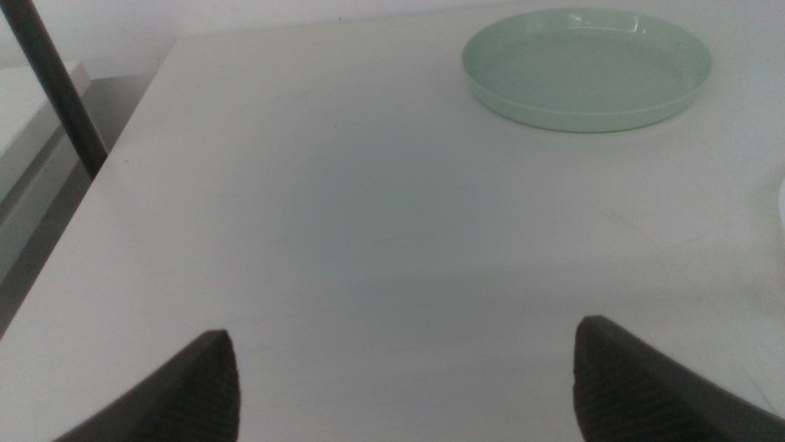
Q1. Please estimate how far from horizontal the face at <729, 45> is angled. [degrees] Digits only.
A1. 0

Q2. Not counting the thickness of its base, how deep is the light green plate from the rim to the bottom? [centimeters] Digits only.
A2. 1.5

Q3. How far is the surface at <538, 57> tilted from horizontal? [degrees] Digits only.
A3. 1

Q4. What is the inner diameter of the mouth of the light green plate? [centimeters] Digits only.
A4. 17.6

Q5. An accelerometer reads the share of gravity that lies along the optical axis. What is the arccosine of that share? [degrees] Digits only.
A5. 51

